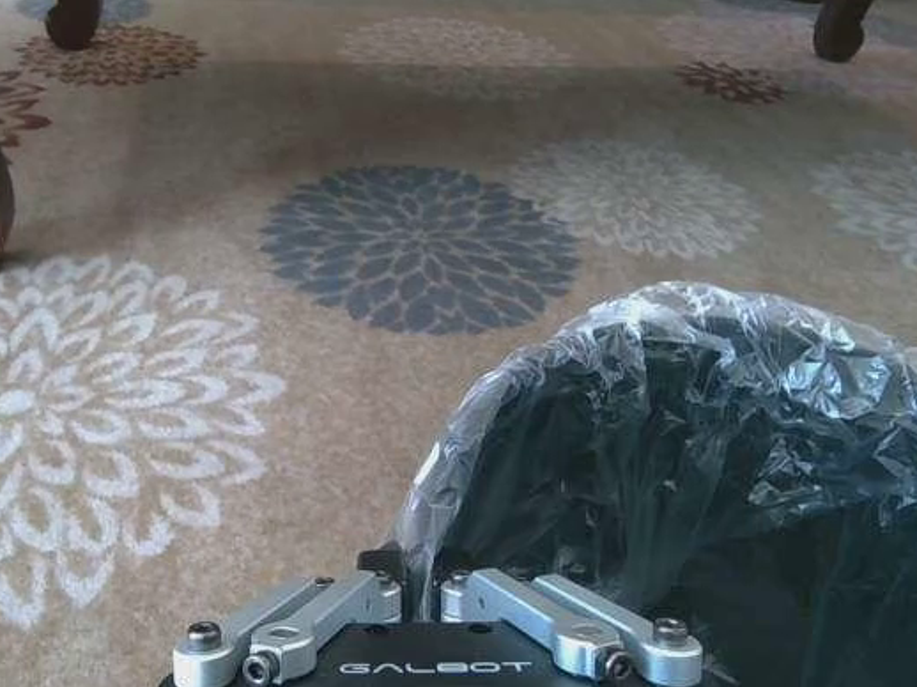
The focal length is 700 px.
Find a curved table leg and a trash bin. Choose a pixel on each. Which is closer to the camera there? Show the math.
Curved table leg: at (73, 22), depth ≈ 118.5 cm
Trash bin: at (714, 454), depth ≈ 22.7 cm
Compare the depths: 22.7 < 118.5
Closer: trash bin
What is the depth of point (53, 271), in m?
0.74
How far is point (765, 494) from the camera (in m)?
0.23
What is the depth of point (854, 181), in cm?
104.5
